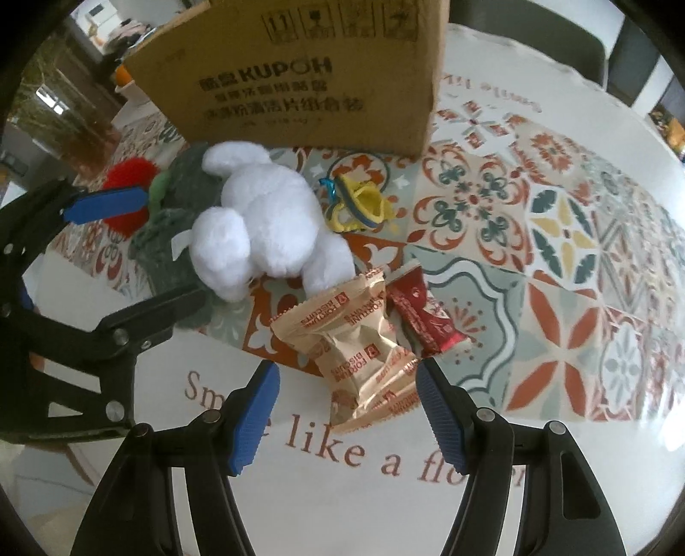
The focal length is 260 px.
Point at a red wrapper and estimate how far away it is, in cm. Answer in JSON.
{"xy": [422, 311], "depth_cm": 14.6}
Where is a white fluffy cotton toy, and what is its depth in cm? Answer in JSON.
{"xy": [267, 226], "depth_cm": 13.3}
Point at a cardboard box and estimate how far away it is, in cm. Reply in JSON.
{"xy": [293, 99], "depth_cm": 14.4}
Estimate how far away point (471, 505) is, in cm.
4.0
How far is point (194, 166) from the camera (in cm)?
17.5
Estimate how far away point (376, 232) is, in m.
0.179
